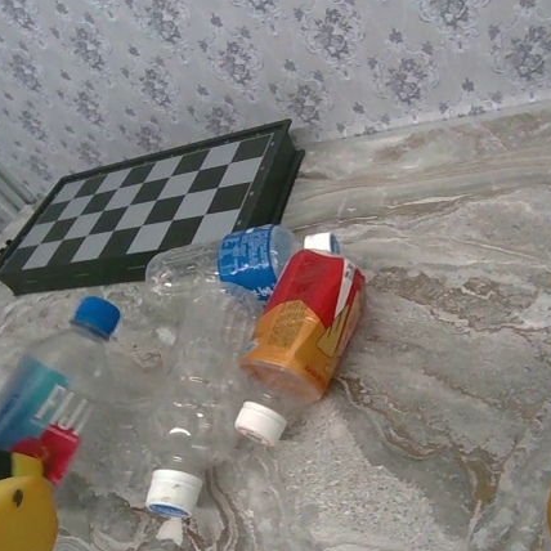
> To back off from the white cap located at [175, 491], should the gripper slide right or left?
right
> The red label located at [308, 319]: which way does the white cap located at [175, 491] have to move to get there, right or left?
right
> On screen, is the white cap located at [175, 491] positioned down or up compared with the red label located at [308, 319]?
down
